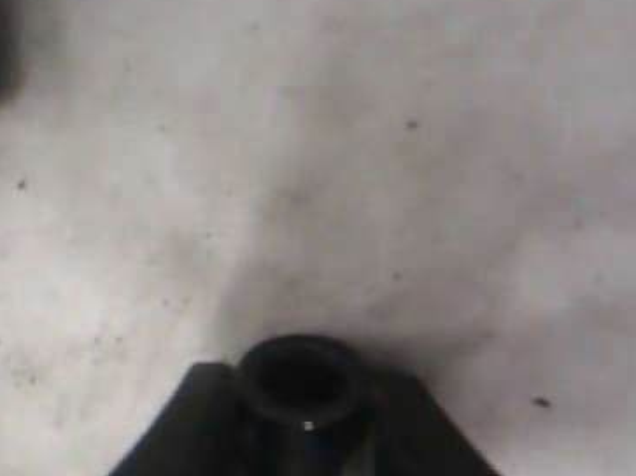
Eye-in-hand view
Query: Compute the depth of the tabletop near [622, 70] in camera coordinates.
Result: 0.094 meters
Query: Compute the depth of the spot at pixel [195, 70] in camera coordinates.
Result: 0.107 meters
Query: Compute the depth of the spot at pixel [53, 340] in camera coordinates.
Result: 0.136 meters
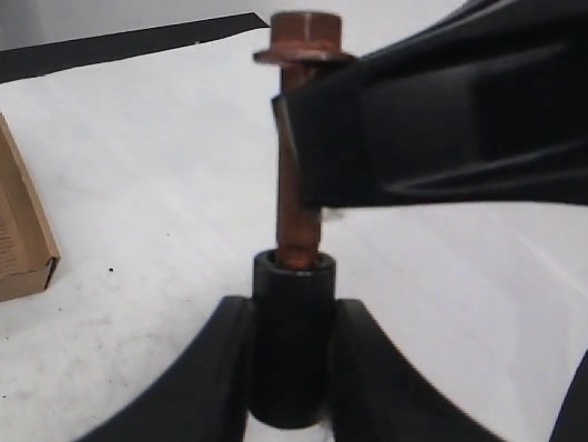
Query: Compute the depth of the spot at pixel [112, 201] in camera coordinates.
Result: 0.483 meters
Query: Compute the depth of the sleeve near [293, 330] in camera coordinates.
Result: 0.110 meters
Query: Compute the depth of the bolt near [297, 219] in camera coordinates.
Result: 0.111 meters
